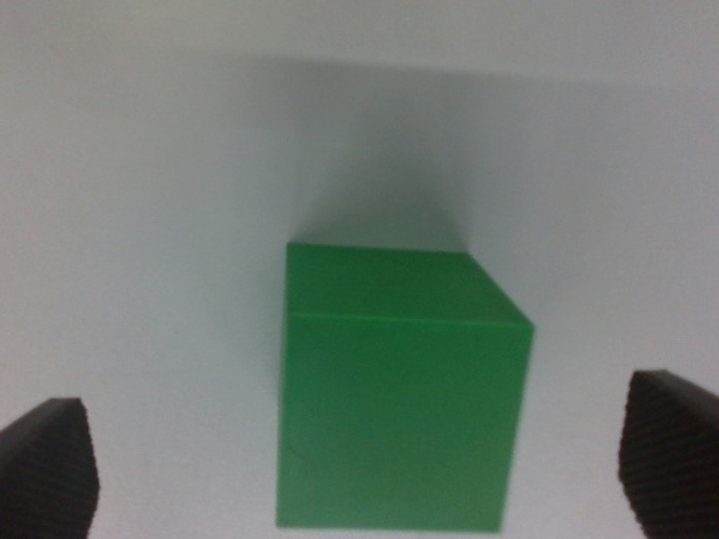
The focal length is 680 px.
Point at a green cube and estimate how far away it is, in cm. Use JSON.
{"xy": [397, 388], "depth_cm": 13.9}
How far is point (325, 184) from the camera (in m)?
0.17
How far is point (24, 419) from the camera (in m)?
0.10
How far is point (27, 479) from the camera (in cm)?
8.7
